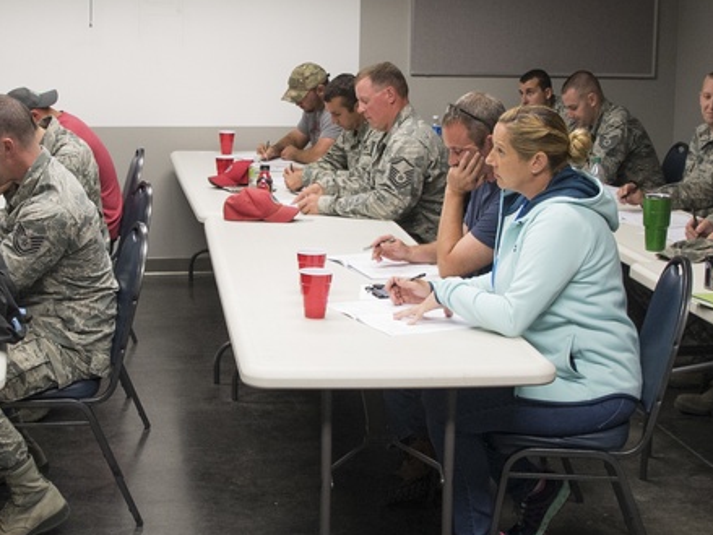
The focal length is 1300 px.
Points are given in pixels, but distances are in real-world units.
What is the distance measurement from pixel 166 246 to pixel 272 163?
135 centimetres

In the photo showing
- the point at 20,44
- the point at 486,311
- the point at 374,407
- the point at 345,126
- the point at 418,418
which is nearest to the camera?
the point at 486,311

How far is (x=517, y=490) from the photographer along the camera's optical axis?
3.91 m

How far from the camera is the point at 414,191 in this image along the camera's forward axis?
5.17 metres

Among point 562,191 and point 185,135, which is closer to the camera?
point 562,191

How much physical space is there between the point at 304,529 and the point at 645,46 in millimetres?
5331

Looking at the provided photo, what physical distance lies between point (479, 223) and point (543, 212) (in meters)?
0.63

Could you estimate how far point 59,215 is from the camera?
3609 mm

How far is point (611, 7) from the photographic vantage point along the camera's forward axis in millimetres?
8296

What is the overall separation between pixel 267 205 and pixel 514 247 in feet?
5.82

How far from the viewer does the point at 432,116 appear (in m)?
8.21

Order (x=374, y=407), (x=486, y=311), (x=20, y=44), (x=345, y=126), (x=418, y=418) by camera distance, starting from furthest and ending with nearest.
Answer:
(x=20, y=44)
(x=345, y=126)
(x=374, y=407)
(x=418, y=418)
(x=486, y=311)

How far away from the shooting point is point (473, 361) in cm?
310

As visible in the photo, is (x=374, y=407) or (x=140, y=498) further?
(x=374, y=407)

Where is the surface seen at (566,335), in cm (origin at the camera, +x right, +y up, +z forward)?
(55, -18, 342)

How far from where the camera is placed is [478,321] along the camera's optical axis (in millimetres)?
3339

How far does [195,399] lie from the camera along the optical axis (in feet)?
17.5

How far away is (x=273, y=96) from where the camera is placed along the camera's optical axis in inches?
316

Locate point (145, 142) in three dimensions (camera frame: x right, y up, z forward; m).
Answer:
(-1.30, 0.77, 7.98)

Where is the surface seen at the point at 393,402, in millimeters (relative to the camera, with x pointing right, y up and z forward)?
(118, -426, 4132)

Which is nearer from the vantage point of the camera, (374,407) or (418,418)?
(418,418)

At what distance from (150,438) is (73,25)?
3.73 metres

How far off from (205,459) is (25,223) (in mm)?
1357
